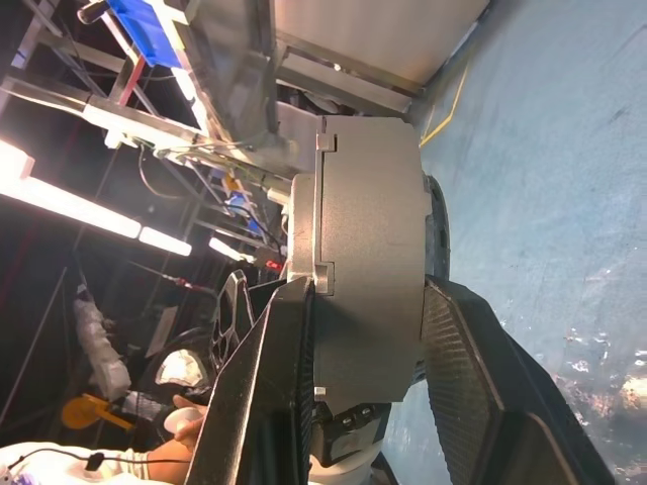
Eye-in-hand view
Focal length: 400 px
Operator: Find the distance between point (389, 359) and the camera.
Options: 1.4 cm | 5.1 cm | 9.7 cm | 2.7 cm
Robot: 9.7 cm
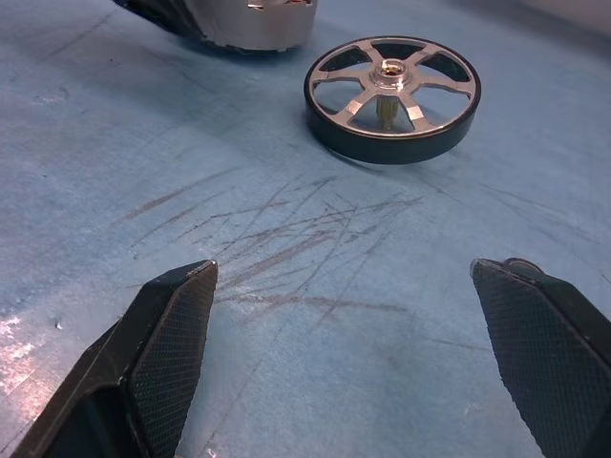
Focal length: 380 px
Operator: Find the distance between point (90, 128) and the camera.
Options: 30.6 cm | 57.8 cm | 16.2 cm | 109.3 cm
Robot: 16.2 cm
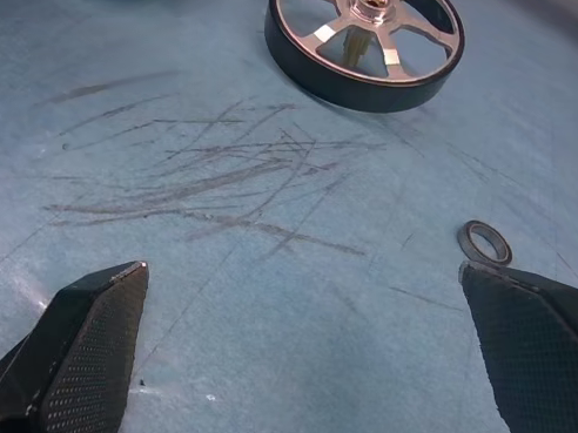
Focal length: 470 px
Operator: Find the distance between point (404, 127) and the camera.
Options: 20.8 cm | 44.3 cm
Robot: 20.8 cm
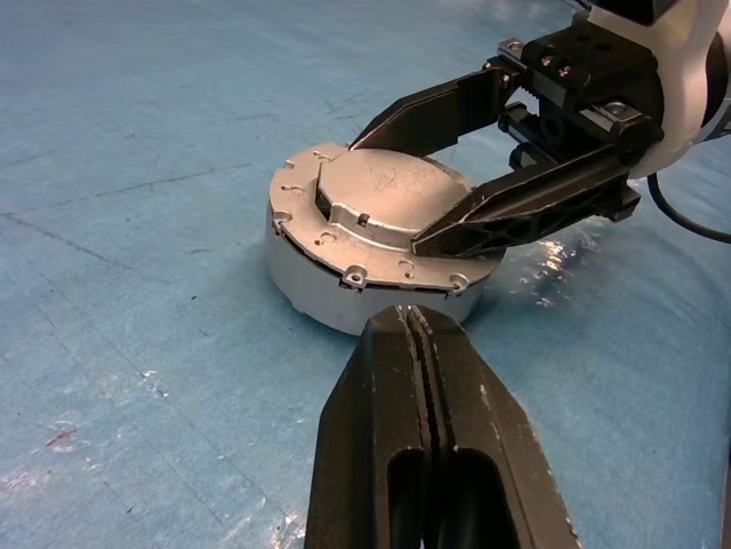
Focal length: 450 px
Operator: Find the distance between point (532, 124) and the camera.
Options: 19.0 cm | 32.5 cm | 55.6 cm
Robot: 19.0 cm
